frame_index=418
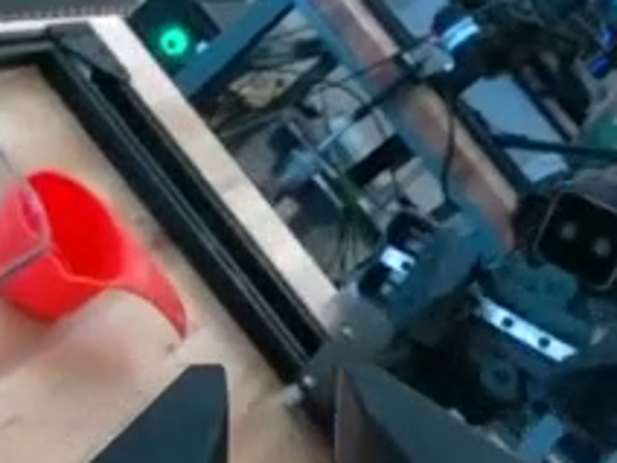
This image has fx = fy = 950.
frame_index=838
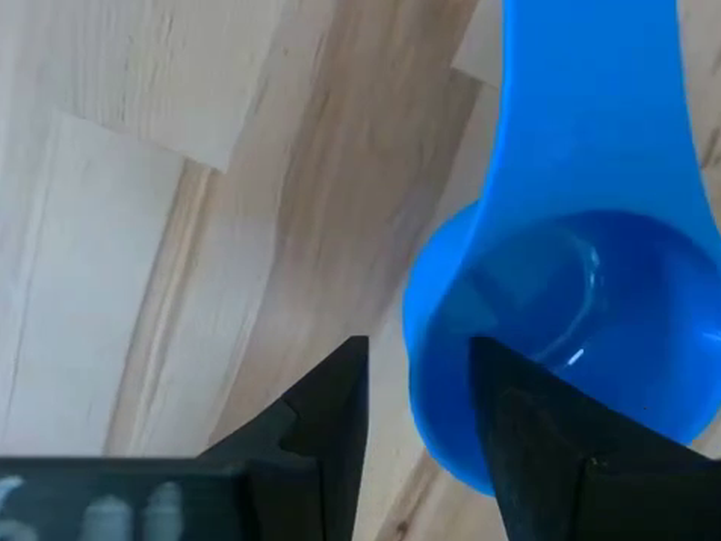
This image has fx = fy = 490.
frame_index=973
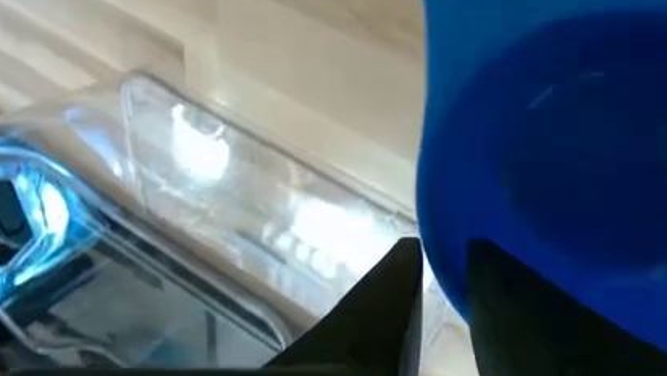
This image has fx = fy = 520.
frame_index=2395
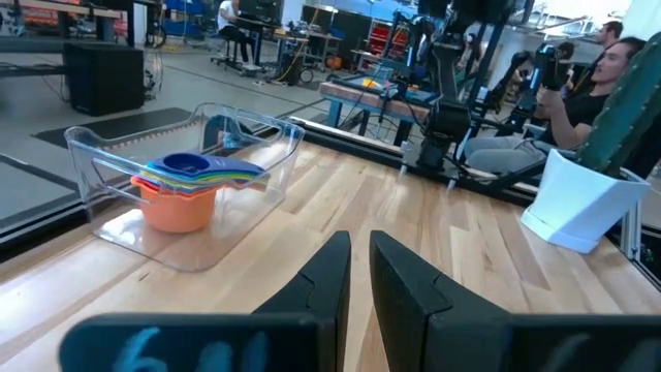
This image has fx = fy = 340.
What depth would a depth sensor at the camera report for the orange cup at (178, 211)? 36.0 cm.
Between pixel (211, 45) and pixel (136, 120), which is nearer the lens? Pixel (136, 120).
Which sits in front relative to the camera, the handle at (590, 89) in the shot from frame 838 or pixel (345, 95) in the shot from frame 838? The handle at (590, 89) in the shot from frame 838.
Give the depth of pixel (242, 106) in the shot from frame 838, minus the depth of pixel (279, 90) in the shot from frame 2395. -507.9 cm.
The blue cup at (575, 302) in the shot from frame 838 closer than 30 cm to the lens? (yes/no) Yes.
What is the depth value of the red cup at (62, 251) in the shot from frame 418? 54.9 cm.
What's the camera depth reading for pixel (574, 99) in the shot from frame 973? 12.3 cm.
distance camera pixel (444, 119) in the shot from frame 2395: 68.0 cm.
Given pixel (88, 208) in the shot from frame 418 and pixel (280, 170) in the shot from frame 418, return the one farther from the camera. Pixel (280, 170) in the shot from frame 418.
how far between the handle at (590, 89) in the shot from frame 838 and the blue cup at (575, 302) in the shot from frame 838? 6.8 cm.
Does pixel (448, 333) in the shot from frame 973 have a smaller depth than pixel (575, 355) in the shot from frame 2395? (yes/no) No.
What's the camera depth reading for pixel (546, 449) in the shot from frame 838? 6.8 cm.
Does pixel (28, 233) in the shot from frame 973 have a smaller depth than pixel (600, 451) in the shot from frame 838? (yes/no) No.
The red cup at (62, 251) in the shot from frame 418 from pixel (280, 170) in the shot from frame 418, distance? 195.0 cm.
